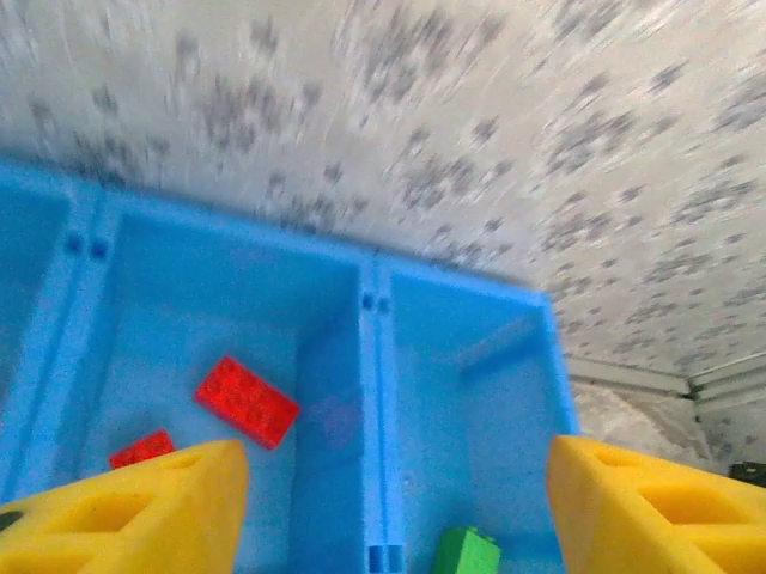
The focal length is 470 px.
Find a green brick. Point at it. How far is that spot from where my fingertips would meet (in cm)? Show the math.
Where the fingertips would meet: at (395, 464), depth ≈ 9.3 cm
Green brick: at (467, 553), depth ≈ 32.2 cm
Ahead = object depth - fingertip depth = 32.2 - 9.3 = 22.9 cm
Right of the fingertips ≈ 5.3 cm
Down from the fingertips ≈ 14.8 cm
Straight-line distance = √(ahead² + right² + down²) = √(22.9² + 5.3² + 14.8²) = 27.8 cm
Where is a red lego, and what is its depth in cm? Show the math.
Location: (237, 395)
Opposite edges: (208, 376), (287, 430)
Size in the image = √((287 - 208)² + (430 - 376)²) = 96 px
True size ≈ 6.3 cm
Distance from the camera = focal length × true size / size in the image = 470 × 6.3 / 96 = 30.8 cm
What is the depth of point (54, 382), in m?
0.190
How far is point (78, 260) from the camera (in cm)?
21.5
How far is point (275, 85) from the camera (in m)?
0.217
